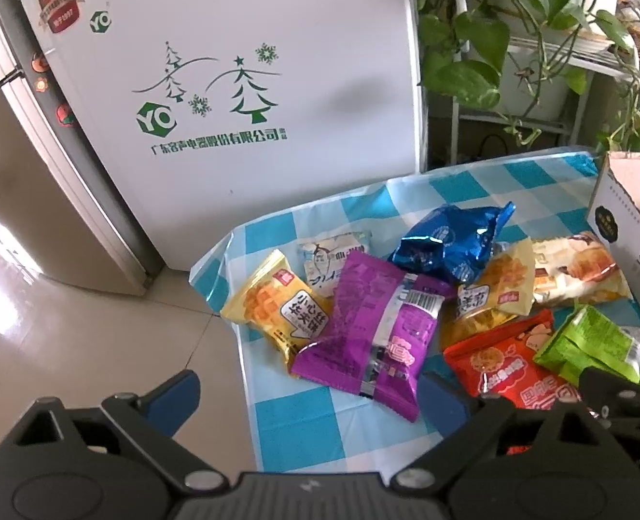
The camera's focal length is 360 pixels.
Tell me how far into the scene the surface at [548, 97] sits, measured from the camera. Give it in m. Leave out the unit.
0.523

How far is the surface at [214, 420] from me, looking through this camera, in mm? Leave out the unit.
539

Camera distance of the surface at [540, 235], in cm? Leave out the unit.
31.6

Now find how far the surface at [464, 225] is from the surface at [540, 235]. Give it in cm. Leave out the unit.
12.8

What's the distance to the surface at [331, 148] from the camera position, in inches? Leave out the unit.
16.6

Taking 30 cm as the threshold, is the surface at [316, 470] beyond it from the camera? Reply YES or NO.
NO

